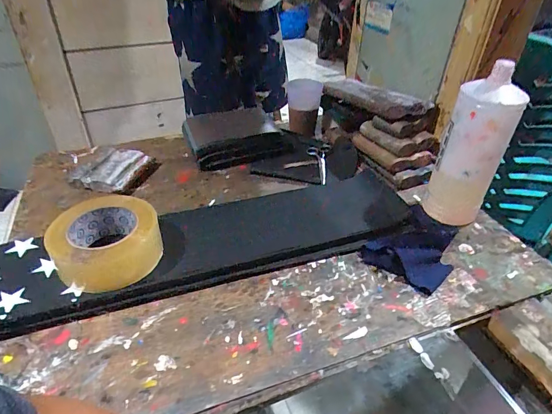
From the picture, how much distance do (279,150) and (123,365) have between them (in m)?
0.459

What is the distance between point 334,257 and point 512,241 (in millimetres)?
275

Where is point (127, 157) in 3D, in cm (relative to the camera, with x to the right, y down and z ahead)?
(-26.0, -8.7, 64.9)

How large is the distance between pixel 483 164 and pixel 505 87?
102 millimetres

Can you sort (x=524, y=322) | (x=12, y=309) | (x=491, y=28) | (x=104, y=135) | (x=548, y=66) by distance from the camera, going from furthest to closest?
(x=104, y=135)
(x=548, y=66)
(x=491, y=28)
(x=524, y=322)
(x=12, y=309)

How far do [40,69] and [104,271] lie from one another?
34.63 inches

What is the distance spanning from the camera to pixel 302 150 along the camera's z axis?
73.5 cm

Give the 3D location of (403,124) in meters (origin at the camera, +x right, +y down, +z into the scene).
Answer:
(0.220, -0.143, 0.646)

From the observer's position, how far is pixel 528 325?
1.484 ft

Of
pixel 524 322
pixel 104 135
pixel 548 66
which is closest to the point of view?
pixel 524 322

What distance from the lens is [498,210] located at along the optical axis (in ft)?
3.010

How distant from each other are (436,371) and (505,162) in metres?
0.611

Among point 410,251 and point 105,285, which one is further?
point 410,251

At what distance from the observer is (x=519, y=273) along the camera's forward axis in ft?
1.660

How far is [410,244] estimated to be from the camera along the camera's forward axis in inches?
20.71

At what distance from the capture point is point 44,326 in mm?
412

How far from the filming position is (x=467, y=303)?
0.471m

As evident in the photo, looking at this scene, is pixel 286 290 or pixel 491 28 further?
pixel 491 28

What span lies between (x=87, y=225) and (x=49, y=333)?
12.9 cm

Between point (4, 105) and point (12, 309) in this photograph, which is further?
point (4, 105)

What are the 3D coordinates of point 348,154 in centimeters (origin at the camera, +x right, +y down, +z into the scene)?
(13.4, -9.8, 69.0)

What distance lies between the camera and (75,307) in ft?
1.384

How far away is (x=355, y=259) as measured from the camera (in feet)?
1.721
